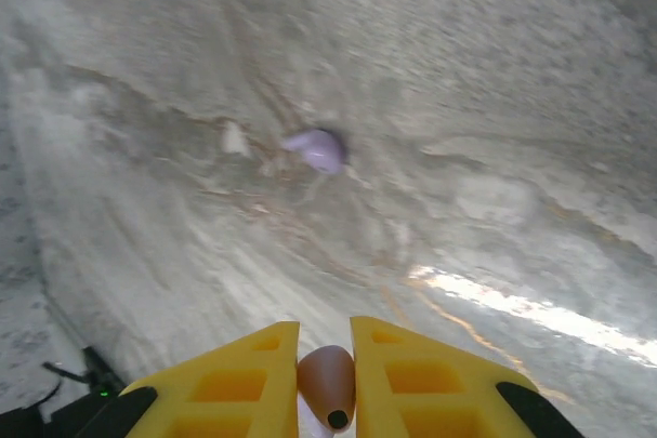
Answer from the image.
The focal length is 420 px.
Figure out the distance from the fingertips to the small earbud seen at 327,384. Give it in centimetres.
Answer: 1.2 centimeters
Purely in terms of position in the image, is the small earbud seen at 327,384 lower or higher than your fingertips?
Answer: lower
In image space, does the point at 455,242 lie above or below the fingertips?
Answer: above
